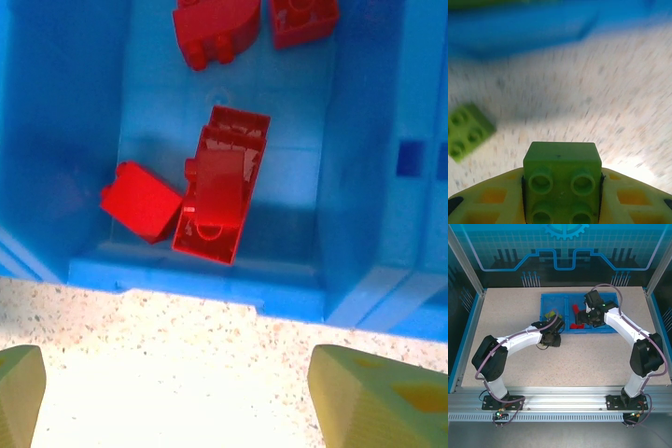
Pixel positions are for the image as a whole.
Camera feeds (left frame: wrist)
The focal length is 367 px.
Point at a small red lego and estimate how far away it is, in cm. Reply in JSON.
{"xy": [142, 200], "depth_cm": 20.2}
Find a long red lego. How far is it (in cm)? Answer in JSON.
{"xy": [220, 191], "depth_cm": 16.7}
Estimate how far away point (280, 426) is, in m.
0.223
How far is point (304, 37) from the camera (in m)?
0.201
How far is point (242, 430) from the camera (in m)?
0.228
